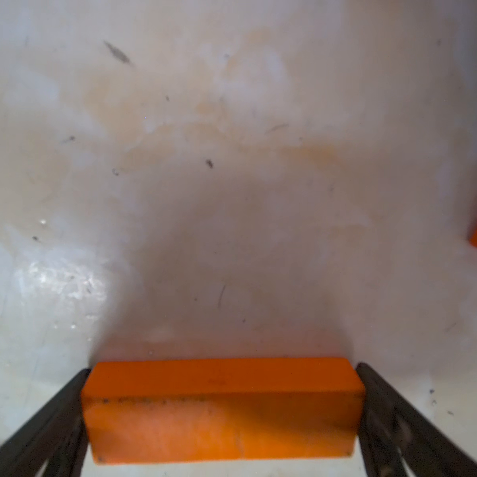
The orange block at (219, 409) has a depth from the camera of 8cm.
